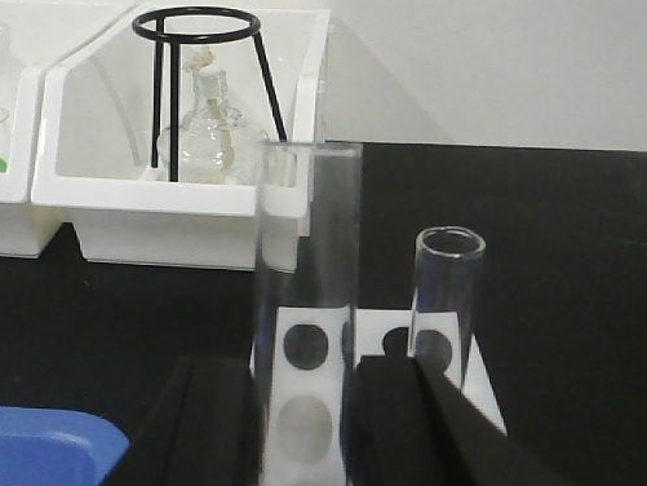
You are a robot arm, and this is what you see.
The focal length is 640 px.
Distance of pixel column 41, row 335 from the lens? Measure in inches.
13.3
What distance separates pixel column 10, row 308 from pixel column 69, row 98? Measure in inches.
4.9
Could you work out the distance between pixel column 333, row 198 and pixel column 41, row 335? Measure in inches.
11.2
